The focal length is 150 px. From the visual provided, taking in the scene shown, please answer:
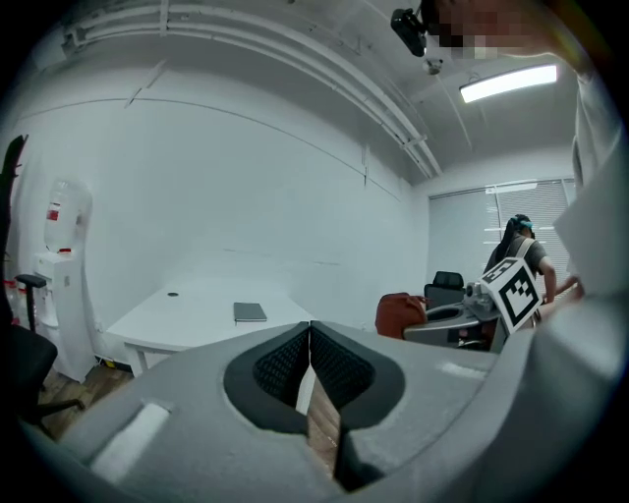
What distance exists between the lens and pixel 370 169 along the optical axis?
1702mm

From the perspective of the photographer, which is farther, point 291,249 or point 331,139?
point 331,139

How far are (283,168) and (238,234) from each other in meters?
0.648

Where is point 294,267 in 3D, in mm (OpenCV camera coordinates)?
(-157, 150, 1172)

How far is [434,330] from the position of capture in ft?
0.486

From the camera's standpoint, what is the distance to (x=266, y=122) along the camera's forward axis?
3.376ft

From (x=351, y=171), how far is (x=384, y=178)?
69.6cm

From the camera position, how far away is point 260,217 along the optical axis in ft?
3.414

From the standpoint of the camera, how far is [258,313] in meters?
0.688

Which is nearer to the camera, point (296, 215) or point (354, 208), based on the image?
point (296, 215)

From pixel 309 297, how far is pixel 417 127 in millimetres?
2879

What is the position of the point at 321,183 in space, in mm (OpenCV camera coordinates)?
(74, -618, 1320)

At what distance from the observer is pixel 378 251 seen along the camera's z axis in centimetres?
174.0

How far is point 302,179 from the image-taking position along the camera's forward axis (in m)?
1.214

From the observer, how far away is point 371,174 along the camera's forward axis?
1.720m

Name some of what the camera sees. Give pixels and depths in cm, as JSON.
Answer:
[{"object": "notebook", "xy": [250, 312], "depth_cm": 68.0}, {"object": "table", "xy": [187, 319], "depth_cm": 47.8}]

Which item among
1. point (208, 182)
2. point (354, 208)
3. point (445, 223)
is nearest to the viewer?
point (208, 182)

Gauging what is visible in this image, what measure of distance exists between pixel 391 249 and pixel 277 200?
1.609m
